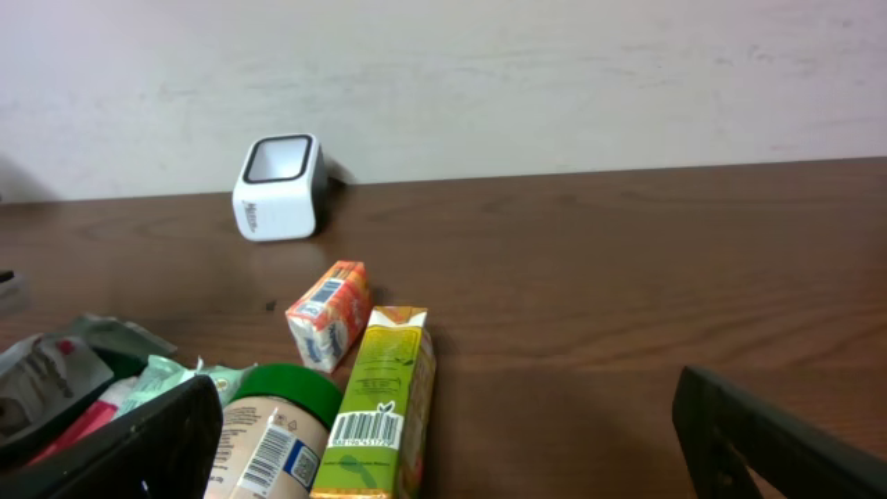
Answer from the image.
Compute the left/right, up/down and forward/back components of the move to the carton at <370, 463>, in the hand frame. Measure in cm. Round it.
3 to the left / 10 down / 7 forward

The jar at <282, 409> within 10 centimetres of the fingers' ends? Write 1 for yes and 0 for no.
0

